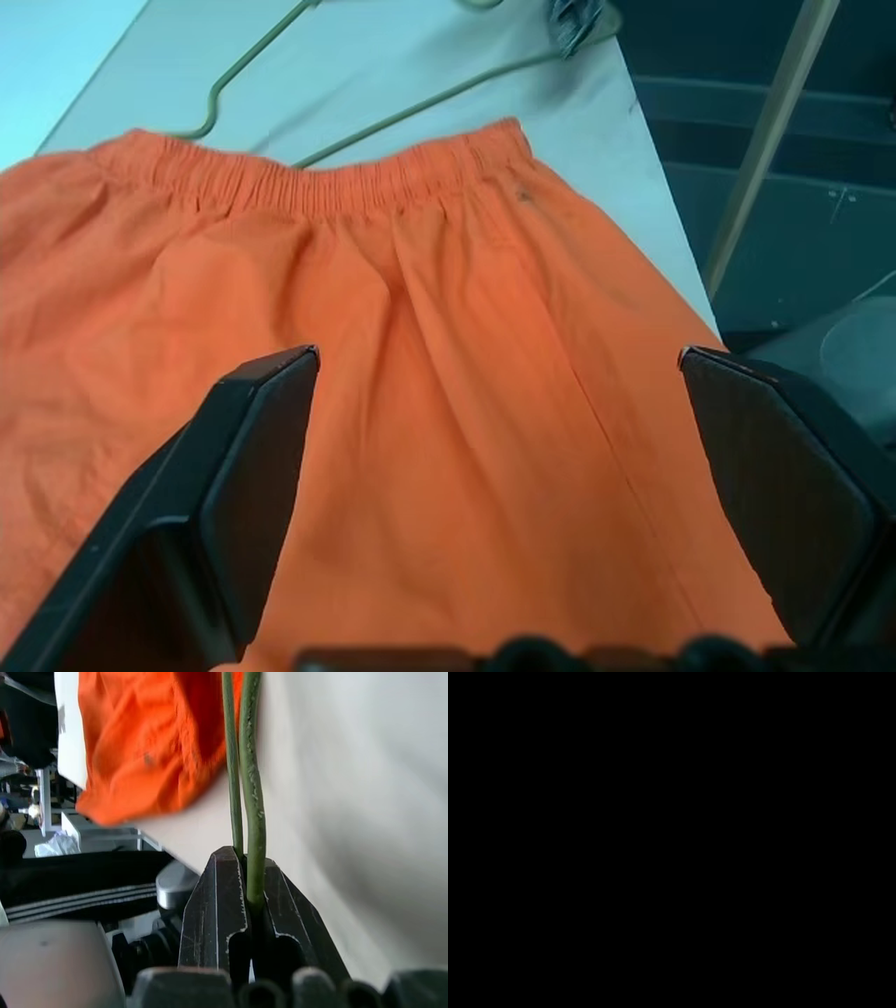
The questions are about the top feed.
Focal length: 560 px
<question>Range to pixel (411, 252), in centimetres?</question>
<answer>23.4 centimetres</answer>
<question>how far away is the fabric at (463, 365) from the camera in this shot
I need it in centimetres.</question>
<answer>19.9 centimetres</answer>
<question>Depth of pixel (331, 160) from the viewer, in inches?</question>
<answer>12.5 inches</answer>
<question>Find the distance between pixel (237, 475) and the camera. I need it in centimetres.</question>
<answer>6.8 centimetres</answer>
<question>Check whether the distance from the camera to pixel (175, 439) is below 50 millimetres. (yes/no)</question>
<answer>no</answer>
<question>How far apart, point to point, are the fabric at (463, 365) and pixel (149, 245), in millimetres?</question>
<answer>167 millimetres</answer>
